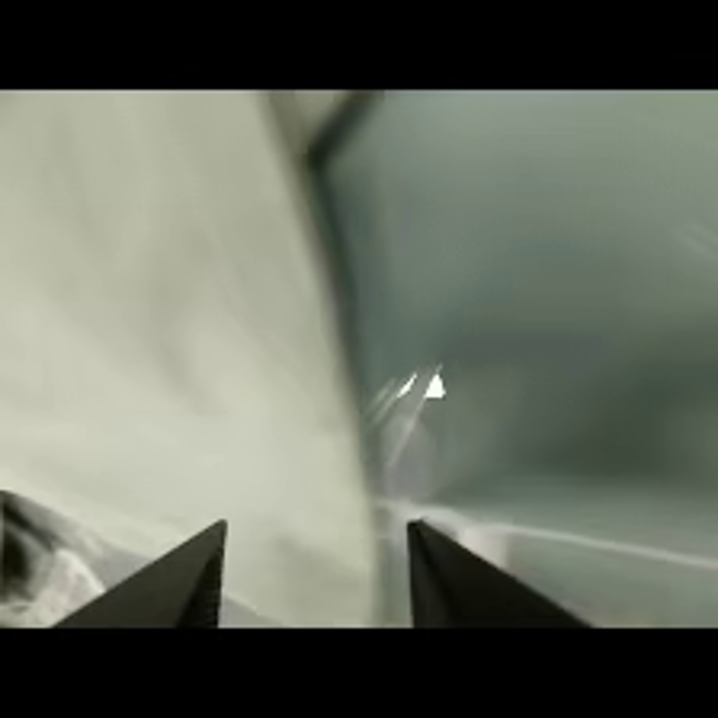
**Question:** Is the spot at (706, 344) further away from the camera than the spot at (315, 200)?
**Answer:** No.

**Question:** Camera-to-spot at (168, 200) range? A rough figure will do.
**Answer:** 16cm.

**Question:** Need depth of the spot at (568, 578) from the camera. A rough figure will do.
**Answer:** 17cm.

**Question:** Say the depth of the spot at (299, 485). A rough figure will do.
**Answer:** 20cm.

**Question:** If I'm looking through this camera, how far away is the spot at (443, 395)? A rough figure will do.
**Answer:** 15cm.

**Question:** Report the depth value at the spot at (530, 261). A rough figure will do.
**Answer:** 12cm.

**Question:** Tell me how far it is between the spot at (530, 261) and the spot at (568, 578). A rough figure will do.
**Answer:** 8cm.

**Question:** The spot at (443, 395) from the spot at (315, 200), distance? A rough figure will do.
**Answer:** 5cm.

